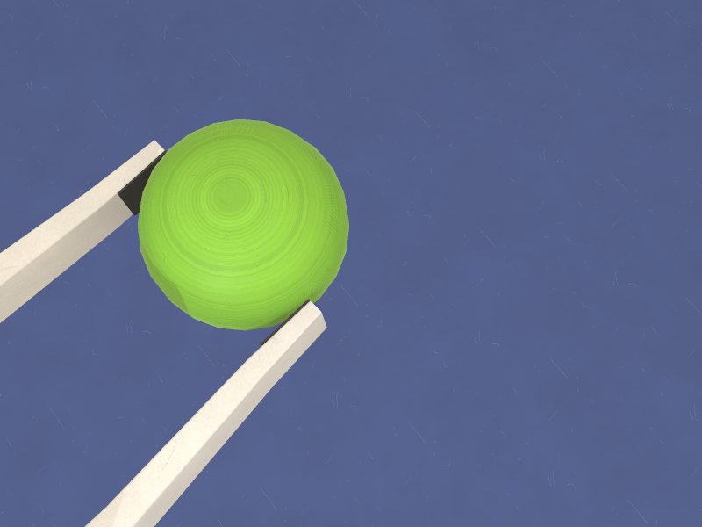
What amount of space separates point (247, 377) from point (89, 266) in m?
0.978

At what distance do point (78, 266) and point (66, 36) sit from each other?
0.288 metres

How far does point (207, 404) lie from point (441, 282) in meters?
0.952

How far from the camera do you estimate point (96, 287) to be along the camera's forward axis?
130.6cm

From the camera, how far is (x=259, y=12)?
4.737 feet

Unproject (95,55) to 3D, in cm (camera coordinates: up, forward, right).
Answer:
(23.4, 142.0, -28.8)

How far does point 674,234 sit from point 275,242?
3.407 ft

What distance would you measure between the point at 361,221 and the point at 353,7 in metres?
0.273

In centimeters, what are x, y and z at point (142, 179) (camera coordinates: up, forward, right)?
(2.6, 38.9, -6.4)

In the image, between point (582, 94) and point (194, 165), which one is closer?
point (194, 165)

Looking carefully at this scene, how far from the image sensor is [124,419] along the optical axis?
1.248 meters

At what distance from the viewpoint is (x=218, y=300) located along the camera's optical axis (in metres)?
0.365

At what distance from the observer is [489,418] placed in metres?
1.249

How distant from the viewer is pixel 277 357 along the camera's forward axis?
1.212 feet

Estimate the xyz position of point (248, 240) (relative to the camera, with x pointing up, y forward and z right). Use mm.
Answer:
(7, 356, -29)

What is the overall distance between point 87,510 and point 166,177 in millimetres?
907

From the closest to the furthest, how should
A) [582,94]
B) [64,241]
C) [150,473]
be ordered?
[150,473] → [64,241] → [582,94]

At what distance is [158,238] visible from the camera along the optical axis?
0.366m

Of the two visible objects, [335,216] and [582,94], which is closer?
[335,216]

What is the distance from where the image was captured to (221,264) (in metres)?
0.358

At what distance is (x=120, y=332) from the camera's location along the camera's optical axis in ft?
4.218

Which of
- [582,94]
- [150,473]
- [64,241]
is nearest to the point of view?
[150,473]
